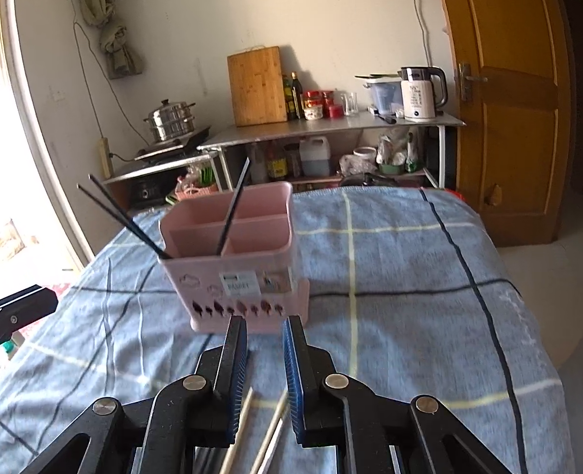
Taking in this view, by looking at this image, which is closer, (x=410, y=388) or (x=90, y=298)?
(x=410, y=388)

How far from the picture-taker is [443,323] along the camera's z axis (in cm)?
28.4

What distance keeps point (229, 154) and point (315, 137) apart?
0.465m

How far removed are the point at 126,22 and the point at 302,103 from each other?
1.295 m

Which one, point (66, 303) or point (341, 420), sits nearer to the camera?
point (341, 420)

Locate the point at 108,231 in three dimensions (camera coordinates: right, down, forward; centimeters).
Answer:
(-104.1, -4.3, 145.4)

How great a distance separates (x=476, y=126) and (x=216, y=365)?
148.4 cm

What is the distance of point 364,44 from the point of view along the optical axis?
1.310m

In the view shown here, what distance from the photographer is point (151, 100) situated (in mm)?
1595

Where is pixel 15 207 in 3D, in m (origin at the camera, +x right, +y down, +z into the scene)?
(-3.357, -0.434, 2.407)

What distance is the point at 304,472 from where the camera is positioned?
0.181m

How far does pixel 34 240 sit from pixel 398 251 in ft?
13.228

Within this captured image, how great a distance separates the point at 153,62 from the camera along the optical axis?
146.2 centimetres

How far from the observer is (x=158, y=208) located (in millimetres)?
1529

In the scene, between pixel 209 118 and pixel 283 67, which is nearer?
pixel 283 67

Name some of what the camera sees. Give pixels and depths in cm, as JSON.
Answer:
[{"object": "slim metal utensil", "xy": [259, 462], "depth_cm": 19.3}]

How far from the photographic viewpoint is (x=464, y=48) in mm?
942

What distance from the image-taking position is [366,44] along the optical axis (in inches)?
51.52
